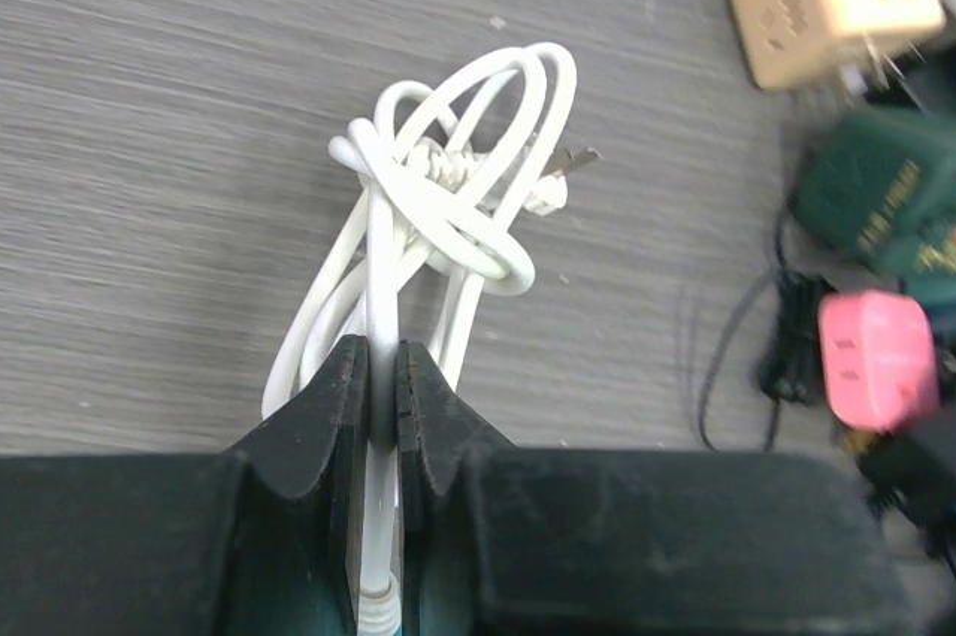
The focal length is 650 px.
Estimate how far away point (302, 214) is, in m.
0.266
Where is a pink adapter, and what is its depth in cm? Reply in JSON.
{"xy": [876, 329], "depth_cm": 26.5}
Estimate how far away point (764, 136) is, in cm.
31.5
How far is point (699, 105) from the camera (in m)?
0.312
